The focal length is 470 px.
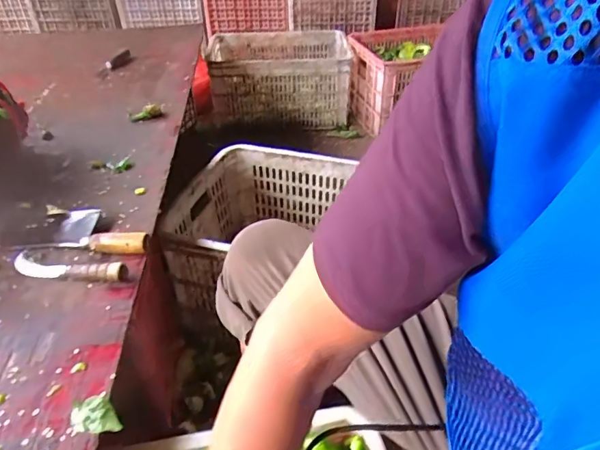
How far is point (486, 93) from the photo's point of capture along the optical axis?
208 mm

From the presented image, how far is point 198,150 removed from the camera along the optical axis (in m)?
1.640

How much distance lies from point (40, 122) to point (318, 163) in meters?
0.583

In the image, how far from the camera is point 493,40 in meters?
0.204

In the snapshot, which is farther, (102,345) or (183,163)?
(183,163)

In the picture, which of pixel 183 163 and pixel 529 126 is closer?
pixel 529 126

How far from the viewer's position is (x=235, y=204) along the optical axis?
108.4cm

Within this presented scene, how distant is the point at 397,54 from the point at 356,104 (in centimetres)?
23.5

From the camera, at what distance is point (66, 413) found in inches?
19.39

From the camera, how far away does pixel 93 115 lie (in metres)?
1.072

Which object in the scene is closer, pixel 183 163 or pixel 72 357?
pixel 72 357

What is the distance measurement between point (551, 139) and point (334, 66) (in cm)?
150.6

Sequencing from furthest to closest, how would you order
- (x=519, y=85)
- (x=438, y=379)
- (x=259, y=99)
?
(x=259, y=99)
(x=438, y=379)
(x=519, y=85)

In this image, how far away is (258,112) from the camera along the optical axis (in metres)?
1.635

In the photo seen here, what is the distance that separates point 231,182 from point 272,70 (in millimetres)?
624

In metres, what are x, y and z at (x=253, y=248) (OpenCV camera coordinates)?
(-0.055, 0.028, 0.547)

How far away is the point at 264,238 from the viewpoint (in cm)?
55.5

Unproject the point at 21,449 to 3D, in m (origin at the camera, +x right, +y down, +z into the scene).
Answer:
(-0.277, 0.224, 0.465)

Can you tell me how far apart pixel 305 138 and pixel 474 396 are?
4.627ft

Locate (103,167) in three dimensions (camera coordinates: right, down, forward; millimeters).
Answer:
(-368, -107, 876)

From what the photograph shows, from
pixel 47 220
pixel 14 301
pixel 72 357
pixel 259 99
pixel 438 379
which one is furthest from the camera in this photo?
pixel 259 99

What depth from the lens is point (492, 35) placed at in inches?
8.05

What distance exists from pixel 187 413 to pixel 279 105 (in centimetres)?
108.7
